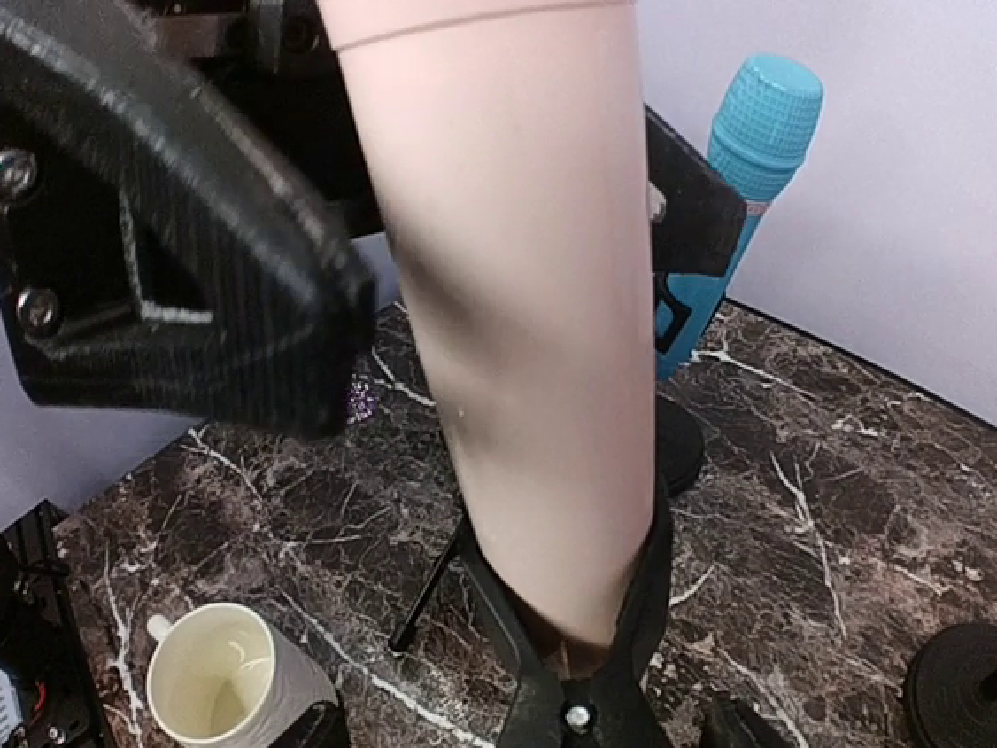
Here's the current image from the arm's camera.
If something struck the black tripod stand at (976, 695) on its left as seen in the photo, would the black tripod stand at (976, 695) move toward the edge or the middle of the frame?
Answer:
The edge
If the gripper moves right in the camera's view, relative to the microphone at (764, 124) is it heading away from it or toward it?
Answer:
Toward it
